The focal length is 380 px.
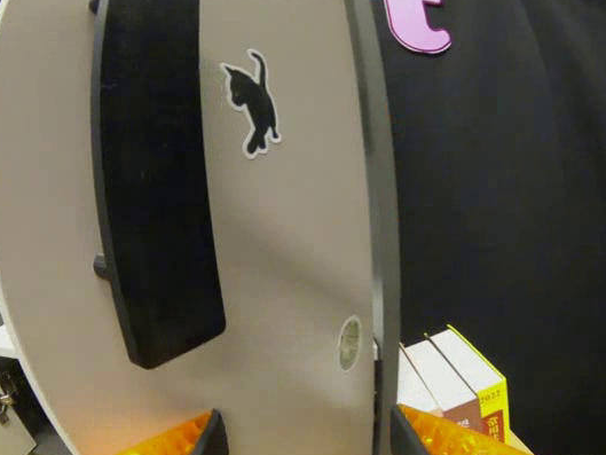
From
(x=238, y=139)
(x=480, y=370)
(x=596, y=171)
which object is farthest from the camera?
(x=596, y=171)

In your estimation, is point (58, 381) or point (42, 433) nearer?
point (58, 381)

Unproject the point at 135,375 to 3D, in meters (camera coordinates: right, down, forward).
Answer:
(-0.057, 0.057, 0.106)

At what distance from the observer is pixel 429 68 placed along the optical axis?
740 millimetres

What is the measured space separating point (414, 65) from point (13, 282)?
0.867 metres

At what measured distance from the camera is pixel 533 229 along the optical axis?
0.739m

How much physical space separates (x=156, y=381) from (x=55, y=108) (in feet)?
0.355

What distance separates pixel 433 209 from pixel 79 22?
0.756 m

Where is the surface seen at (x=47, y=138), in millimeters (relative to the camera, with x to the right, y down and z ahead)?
(-72, -30, 82)

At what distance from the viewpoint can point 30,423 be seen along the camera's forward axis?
0.360 m

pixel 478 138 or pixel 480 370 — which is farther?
pixel 478 138

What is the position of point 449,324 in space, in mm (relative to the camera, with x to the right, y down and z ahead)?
(338, 250, 758)

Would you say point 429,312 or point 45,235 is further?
point 429,312

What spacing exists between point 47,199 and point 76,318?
4.0 centimetres

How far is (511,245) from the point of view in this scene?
0.744 meters

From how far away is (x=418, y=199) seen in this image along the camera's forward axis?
75.1 centimetres

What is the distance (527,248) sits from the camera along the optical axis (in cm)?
74.1

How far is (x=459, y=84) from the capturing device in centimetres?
74.0

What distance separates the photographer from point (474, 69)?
0.738 metres

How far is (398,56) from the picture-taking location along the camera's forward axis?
0.739 m

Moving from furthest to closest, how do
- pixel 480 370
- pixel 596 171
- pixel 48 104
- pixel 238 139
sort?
pixel 596 171 > pixel 480 370 > pixel 238 139 > pixel 48 104

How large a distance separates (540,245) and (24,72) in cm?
93.3

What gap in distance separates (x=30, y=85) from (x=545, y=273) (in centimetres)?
95.7
